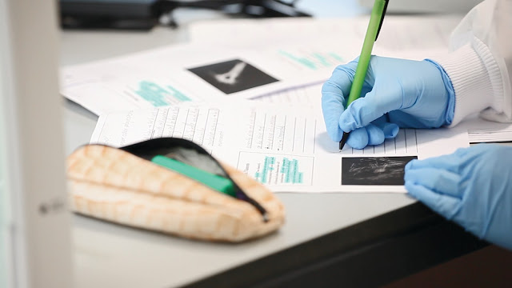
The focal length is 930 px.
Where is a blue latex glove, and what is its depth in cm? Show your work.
Position in the image: (387, 99)
Endpoints: (323, 110), (453, 88)
Size in the image = √((453 − 323)² + (110 − 88)²) = 132 px
True size ≈ 12.1 cm
Distance = focal length × true size ÷ size in the image = 930 × 12.1 ÷ 132 = 85.2 cm
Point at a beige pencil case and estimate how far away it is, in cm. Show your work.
Position in the image: (170, 192)
Endpoints: (67, 171), (283, 218)
Size in the image = √((283 − 67)² + (218 − 171)²) = 221 px
True size ≈ 16.9 cm
Distance = focal length × true size ÷ size in the image = 930 × 16.9 ÷ 221 = 71.1 cm
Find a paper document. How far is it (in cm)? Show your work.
Position in the image: (280, 146)
Endpoints: (98, 123), (466, 146)
Size in the image = √((466 − 98)² + (146 − 123)²) = 369 px
True size ≈ 33.5 cm
Distance = focal length × true size ÷ size in the image = 930 × 33.5 ÷ 369 = 84.4 cm
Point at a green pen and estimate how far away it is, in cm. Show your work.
Position in the image: (197, 174)
Endpoints: (154, 157), (235, 192)
Size in the image = √((235 − 154)² + (192 − 157)²) = 88 px
True size ≈ 7.0 cm
Distance = focal length × true size ÷ size in the image = 930 × 7.0 ÷ 88 = 74.0 cm
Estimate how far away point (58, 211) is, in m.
0.616
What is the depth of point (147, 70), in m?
0.997
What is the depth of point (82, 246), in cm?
70.0
